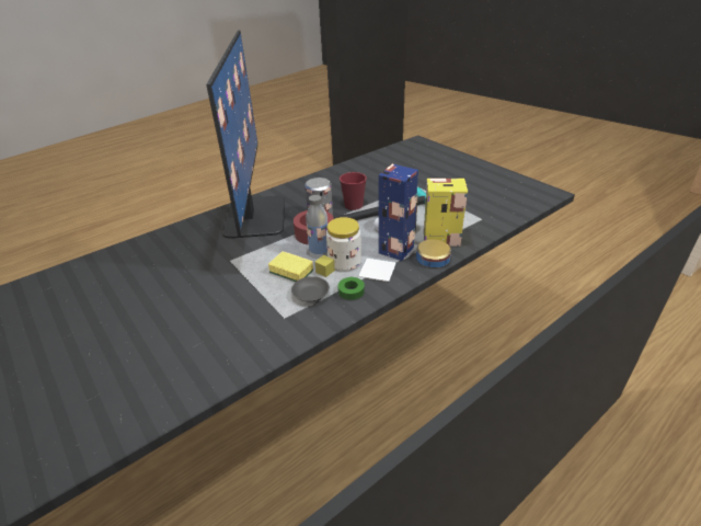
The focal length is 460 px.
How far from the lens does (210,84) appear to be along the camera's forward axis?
35.21 inches

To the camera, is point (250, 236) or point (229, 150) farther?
point (250, 236)

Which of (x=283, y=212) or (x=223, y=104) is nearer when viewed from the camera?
(x=223, y=104)

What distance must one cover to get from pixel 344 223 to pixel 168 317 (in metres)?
0.459

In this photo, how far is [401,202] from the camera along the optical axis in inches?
42.63

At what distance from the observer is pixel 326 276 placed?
1.136 meters

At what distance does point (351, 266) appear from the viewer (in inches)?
45.08

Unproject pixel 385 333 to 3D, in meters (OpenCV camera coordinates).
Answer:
(0.141, 0.289, 1.899)

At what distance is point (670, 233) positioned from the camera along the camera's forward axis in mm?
1057

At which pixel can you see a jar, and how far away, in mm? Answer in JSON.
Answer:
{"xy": [344, 243], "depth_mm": 1101}

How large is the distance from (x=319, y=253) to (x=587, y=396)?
0.811m

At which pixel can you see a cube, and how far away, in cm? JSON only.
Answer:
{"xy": [324, 265], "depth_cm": 111.7}

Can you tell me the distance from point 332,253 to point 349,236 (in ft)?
0.224

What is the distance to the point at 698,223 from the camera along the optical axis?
113.8 centimetres

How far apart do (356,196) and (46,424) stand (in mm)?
911

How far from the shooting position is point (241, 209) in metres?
1.124

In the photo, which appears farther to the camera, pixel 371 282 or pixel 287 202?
pixel 287 202

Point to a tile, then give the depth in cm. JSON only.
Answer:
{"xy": [377, 270], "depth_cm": 114.7}

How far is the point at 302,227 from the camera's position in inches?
48.62

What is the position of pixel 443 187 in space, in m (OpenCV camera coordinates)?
(0.228, -0.185, 1.145)

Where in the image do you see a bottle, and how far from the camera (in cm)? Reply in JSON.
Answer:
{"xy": [317, 228], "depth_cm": 114.4}
